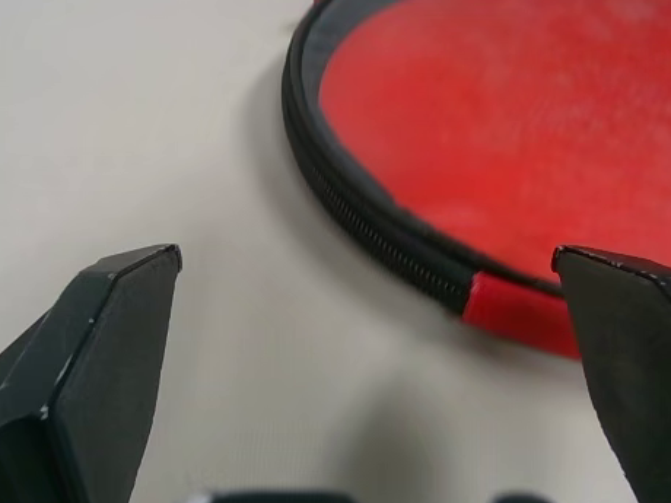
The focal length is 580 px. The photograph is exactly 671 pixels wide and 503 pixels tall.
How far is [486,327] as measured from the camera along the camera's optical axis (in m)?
0.13

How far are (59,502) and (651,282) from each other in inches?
3.03

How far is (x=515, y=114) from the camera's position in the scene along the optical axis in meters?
0.18

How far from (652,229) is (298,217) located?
3.70 inches

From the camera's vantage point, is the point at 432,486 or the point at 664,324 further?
the point at 432,486

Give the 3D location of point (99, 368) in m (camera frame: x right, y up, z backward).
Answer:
(-0.028, -0.014, -0.068)

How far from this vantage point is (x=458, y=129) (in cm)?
15.9

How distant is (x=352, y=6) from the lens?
0.625ft

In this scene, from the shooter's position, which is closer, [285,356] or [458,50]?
[285,356]

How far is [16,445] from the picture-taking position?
0.06m

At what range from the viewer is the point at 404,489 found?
116 mm

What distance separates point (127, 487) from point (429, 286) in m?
0.09

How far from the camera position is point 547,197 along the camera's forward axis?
0.16 metres

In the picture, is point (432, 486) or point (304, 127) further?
point (304, 127)

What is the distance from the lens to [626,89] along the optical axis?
0.18 metres

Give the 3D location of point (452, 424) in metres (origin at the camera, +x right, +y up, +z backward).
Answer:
(0.024, -0.036, -0.123)

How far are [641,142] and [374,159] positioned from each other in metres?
0.08

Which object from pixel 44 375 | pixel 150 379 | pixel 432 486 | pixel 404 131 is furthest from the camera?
pixel 404 131

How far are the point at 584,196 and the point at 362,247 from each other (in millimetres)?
63

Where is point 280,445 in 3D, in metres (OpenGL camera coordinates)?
(-0.011, -0.040, -0.121)

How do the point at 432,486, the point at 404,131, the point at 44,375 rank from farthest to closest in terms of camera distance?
the point at 404,131 > the point at 432,486 > the point at 44,375

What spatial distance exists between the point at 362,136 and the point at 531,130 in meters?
0.05

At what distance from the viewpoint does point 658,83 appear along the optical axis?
0.19 meters
